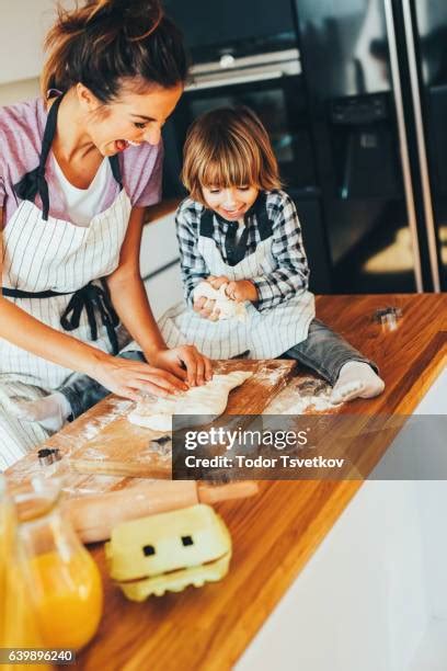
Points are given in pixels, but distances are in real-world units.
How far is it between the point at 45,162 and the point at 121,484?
25.1 inches

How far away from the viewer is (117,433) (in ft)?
4.30

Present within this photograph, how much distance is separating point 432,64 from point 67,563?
2.37 metres

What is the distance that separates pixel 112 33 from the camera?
1350 millimetres

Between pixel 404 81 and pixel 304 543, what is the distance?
2187mm

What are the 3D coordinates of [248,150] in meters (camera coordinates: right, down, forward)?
(0.05, -0.34, 1.59)

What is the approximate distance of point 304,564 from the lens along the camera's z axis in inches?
39.3

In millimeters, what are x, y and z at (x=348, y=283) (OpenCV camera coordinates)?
(469, -195, 3211)

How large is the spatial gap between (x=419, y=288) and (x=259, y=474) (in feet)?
6.68

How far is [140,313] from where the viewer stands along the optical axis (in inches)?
68.1

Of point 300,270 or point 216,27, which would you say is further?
point 216,27

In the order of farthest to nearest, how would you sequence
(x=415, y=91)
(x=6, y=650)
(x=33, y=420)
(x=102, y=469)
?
(x=415, y=91), (x=33, y=420), (x=102, y=469), (x=6, y=650)

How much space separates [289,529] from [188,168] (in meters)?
0.83

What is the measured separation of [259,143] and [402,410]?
2.02ft

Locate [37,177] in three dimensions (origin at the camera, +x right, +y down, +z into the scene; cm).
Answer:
(-33, -28, 151)

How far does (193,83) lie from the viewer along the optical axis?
316cm

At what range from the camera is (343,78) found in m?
2.93

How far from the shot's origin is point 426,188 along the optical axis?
288 cm

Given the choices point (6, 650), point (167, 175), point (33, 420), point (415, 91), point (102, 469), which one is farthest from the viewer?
point (167, 175)

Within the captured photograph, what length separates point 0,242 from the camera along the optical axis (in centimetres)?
153

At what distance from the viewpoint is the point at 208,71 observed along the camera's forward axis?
10.2ft

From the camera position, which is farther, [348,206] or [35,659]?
[348,206]

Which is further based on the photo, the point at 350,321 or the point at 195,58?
the point at 195,58
